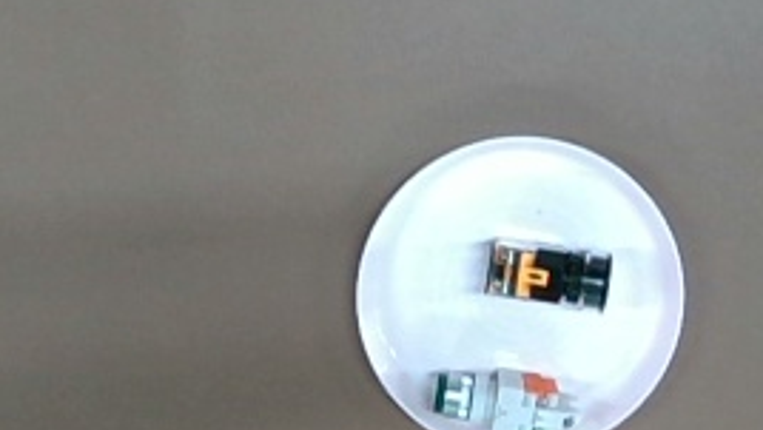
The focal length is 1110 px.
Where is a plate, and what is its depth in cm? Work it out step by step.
Location: (533, 192)
Edges: (357, 296), (681, 296)
Apparent size = 681 - 357 = 324 px
True size: about 18.5 cm
Depth = focal length * true size / apparent size = 1110 * 18.5 / 324 = 63.4 cm
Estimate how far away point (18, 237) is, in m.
0.647
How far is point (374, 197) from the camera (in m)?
0.637
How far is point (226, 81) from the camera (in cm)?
62.8
